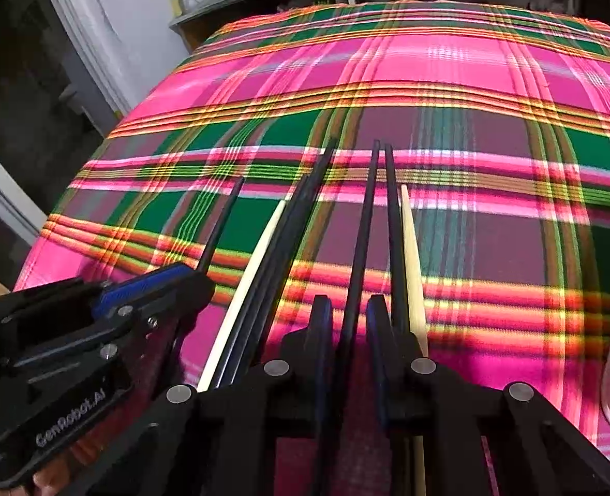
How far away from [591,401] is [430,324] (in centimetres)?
7.7

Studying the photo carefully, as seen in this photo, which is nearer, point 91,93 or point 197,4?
point 197,4

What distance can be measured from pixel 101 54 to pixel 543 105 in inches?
50.86

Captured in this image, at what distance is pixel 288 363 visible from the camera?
8.6 cm

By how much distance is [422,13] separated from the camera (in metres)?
0.287

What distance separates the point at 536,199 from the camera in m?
0.124

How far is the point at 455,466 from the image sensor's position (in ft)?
0.148

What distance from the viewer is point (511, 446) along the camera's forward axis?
5.0 cm

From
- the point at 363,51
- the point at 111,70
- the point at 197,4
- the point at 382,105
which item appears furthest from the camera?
the point at 197,4

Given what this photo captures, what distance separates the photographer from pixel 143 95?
1062 millimetres

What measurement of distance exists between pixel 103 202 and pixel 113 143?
114 mm

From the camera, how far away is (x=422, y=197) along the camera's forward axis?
0.146 metres

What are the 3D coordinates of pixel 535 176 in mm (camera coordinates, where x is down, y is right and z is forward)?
(-36, 118, 130)

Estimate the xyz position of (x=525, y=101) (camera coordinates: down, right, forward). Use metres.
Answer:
(-0.097, 0.145, 0.159)

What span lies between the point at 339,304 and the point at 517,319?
7.4 centimetres

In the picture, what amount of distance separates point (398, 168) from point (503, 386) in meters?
0.119

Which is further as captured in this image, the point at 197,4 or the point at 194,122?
the point at 197,4

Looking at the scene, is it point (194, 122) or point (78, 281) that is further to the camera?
point (194, 122)

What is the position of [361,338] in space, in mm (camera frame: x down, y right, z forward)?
(36, 22, 121)

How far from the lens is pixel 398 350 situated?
0.087m

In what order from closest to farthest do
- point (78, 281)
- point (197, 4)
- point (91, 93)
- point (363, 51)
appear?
point (78, 281) < point (363, 51) < point (197, 4) < point (91, 93)

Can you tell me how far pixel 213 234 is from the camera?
178mm

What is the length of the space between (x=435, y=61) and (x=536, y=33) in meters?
0.166
